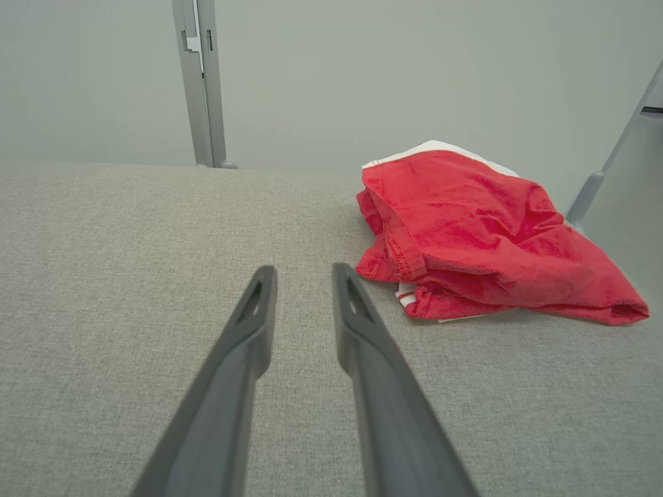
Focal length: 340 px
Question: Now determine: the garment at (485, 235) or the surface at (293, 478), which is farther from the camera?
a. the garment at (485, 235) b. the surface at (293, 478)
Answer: a

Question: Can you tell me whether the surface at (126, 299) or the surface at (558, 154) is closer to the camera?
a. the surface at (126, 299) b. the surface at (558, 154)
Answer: a

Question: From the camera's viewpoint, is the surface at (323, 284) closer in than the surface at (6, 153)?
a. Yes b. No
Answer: a

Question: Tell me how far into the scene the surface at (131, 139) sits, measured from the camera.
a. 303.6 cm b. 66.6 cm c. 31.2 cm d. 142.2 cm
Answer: b

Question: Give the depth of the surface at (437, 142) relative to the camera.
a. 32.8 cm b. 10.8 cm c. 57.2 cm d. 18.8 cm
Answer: a

